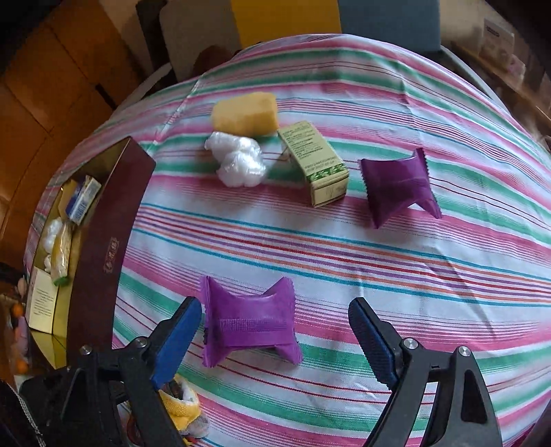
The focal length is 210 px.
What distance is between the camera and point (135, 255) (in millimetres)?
172

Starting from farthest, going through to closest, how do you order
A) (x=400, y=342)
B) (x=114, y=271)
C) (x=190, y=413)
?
(x=114, y=271)
(x=190, y=413)
(x=400, y=342)

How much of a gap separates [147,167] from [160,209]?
0.07 metres

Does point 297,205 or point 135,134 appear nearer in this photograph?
point 297,205

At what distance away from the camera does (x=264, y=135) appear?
202 millimetres

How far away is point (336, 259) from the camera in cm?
14.2

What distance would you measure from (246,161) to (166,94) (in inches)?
13.77

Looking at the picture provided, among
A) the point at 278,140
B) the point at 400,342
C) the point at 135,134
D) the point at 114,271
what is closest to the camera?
the point at 400,342

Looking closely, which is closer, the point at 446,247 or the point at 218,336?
the point at 218,336

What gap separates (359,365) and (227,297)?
9.3cm

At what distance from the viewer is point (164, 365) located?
0.209ft

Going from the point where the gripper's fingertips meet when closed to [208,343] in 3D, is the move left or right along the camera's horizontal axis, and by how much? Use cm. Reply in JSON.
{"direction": "left", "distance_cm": 3.7}

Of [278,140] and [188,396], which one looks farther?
[278,140]

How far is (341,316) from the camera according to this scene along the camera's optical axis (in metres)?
0.13

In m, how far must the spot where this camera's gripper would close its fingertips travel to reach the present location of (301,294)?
0.02

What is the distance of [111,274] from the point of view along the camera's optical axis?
0.495 ft

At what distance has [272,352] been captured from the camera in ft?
0.41

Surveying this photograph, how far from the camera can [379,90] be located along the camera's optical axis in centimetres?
19.9

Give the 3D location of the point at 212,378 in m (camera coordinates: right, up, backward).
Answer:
(-0.043, -0.097, -0.121)

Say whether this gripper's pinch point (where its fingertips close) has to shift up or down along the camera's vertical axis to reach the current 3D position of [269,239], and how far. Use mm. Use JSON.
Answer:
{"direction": "up", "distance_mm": 37}

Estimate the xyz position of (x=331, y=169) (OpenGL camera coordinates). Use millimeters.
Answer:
(39, 49, -137)

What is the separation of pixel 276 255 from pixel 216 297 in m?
0.06

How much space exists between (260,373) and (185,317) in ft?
0.22

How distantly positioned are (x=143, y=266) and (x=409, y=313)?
8.59 inches

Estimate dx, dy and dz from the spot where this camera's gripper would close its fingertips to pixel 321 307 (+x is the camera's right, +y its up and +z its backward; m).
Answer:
(0.030, -0.007, -0.002)

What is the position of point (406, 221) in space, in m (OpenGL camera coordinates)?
(0.103, 0.014, -0.142)

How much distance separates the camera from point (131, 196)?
181mm
